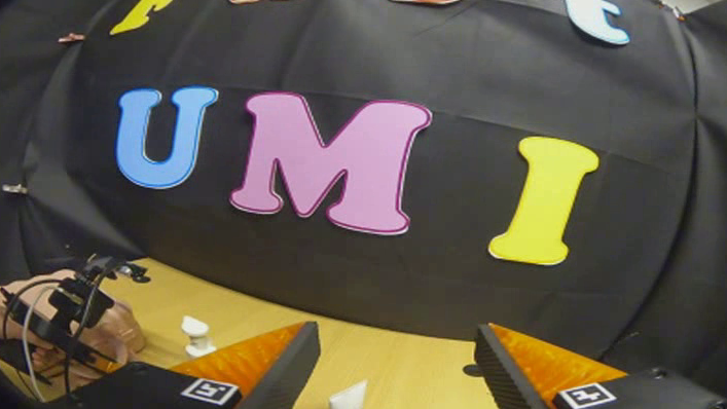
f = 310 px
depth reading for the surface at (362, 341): 62.4 cm
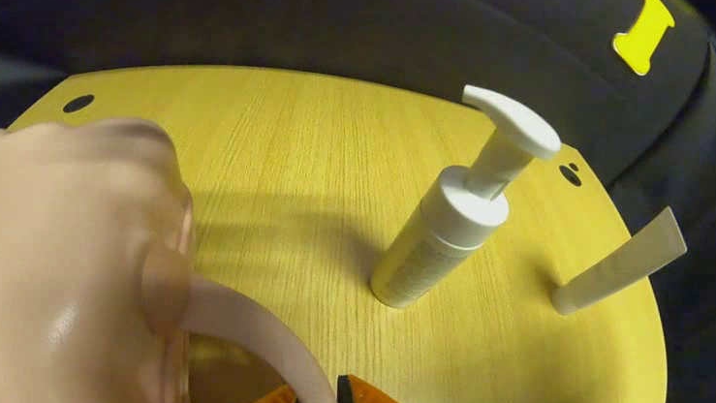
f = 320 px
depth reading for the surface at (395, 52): 42.4 cm
